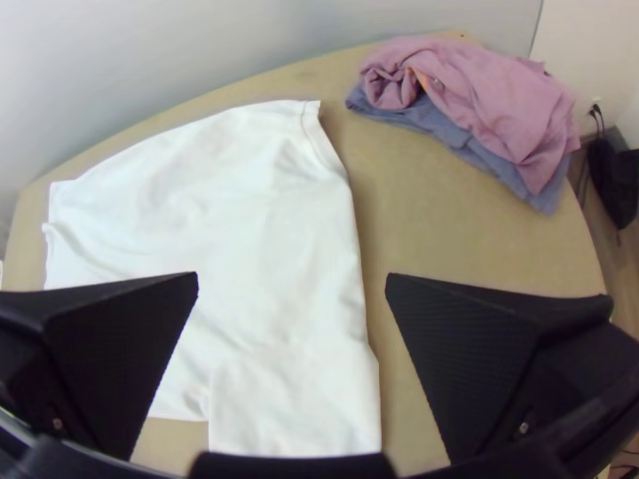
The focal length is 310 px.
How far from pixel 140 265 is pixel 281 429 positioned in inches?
11.38

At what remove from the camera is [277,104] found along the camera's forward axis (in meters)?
0.39

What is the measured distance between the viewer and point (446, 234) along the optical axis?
31.3 centimetres

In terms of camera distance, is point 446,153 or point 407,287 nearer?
point 407,287

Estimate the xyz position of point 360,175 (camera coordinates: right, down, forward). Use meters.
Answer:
(0.050, -0.076, 0.358)

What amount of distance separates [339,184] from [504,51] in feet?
2.00

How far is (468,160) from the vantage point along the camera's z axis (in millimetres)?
327

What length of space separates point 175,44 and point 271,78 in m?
0.19

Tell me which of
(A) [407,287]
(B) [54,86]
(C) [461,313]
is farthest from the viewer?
(B) [54,86]

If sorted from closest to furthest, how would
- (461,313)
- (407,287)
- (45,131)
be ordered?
1. (461,313)
2. (407,287)
3. (45,131)

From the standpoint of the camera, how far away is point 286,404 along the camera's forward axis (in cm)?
27.6

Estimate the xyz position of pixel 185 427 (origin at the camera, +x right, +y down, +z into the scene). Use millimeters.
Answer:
(-156, 239, 299)

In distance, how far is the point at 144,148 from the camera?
1.374ft

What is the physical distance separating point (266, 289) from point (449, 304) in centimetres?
27.9

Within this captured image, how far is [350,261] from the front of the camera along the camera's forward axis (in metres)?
0.31

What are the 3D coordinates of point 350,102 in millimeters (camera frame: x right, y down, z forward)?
(42, -177, 367)

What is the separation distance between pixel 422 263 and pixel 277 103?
0.930ft

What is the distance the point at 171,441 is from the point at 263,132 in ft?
1.42

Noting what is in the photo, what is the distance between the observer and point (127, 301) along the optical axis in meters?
0.06

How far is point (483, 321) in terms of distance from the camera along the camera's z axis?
6.1 cm

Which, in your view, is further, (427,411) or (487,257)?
(487,257)

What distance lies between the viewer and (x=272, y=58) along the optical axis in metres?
0.48

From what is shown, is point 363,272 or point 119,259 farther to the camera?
point 119,259
